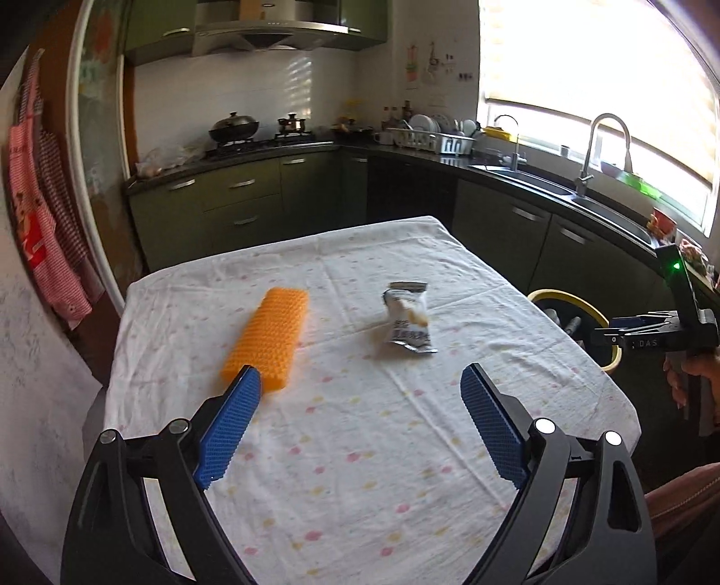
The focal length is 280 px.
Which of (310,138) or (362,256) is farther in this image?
(310,138)

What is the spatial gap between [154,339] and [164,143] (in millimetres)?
1759

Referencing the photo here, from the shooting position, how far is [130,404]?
208 mm

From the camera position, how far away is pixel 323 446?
0.673 ft

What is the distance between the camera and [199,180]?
1.178m

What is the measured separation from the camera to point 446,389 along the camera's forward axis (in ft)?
0.830

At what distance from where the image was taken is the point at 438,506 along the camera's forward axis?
0.160m

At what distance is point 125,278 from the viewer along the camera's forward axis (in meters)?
0.866

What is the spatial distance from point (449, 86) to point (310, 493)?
190.7 centimetres

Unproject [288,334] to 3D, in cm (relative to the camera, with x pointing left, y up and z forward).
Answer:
(7.0, -3.8, 27.6)

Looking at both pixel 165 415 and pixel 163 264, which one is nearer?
pixel 165 415

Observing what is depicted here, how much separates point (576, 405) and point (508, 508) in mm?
151

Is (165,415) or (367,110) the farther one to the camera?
(367,110)

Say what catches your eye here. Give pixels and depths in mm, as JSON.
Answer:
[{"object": "cloth-covered table", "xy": [360, 450], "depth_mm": 204}, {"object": "crumpled silver snack wrapper", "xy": [408, 318], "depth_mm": 300}, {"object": "bin", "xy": [564, 298], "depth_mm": 469}, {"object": "orange sponge", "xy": [266, 341], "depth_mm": 265}]

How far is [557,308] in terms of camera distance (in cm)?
47.9

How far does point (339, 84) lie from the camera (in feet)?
5.629

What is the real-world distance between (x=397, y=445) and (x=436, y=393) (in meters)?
0.068

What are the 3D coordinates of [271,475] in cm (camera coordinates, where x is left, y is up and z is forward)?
(6.9, -14.3, 17.9)
